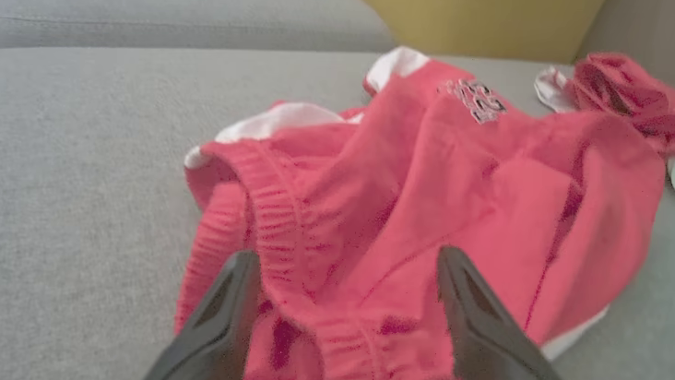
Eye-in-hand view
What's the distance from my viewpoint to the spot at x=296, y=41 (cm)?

Roughly 61.0 cm.

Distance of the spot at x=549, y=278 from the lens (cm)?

Around 18.6 cm.

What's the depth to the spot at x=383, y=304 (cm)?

The camera is 15.3 cm from the spot at x=383, y=304.

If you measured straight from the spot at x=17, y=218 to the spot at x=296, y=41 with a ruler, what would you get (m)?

Roughly 0.474 m in a straight line.

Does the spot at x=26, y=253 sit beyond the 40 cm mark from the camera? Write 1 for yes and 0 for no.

0

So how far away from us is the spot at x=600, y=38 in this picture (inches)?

The spot at x=600, y=38 sits about 30.6 in away.

